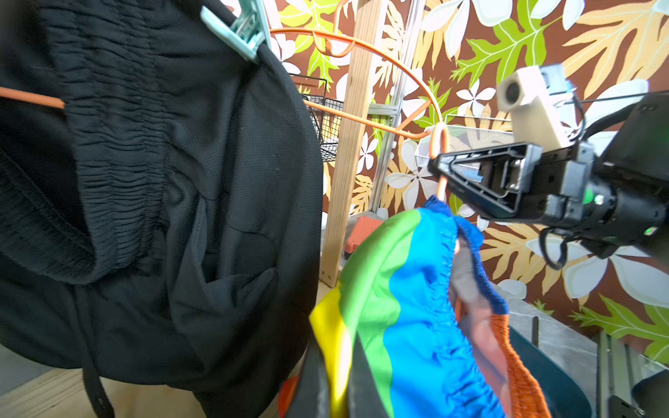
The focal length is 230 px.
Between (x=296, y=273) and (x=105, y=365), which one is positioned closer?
(x=296, y=273)

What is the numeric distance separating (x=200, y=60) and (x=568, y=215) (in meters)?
0.28

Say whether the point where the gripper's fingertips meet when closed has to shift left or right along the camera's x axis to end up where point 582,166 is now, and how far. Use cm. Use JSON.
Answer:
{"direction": "right", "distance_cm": 19.4}

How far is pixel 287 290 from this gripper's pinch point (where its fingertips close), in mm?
115

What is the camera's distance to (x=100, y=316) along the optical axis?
0.812ft

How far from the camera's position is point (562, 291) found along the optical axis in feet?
2.06

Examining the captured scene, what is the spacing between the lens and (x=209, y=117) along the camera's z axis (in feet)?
0.49

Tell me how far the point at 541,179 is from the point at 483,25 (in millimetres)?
665

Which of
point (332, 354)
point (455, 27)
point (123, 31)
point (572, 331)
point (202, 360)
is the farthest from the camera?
point (455, 27)

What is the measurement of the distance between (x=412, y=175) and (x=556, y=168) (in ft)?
2.35

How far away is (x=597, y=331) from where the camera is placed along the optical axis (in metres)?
0.59

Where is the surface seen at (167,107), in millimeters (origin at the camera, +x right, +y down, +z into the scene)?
(-101, -57, 144)

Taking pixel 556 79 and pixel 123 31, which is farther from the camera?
pixel 556 79

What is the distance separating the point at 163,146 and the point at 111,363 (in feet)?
0.78

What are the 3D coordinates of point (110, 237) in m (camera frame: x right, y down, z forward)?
(-0.156, 0.020, 0.165)

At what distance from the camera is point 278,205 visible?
18.1 cm

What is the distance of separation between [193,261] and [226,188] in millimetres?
52

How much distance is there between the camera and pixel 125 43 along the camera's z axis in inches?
5.02

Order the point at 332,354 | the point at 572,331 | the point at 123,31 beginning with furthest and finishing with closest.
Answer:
the point at 572,331 → the point at 123,31 → the point at 332,354

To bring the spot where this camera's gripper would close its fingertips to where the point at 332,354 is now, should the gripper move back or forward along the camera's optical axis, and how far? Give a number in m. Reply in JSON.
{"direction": "back", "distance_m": 0.028}

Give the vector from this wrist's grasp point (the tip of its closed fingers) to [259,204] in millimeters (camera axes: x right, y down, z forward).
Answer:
(-55, -52, 81)

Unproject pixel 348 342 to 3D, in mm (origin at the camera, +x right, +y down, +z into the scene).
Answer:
(5, 38, 70)

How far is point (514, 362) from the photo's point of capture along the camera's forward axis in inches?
7.72

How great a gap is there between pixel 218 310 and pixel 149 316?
5.97 inches

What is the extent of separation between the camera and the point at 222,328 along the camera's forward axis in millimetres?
194

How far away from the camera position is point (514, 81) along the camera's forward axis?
234 mm

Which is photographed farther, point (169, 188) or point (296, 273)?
point (296, 273)
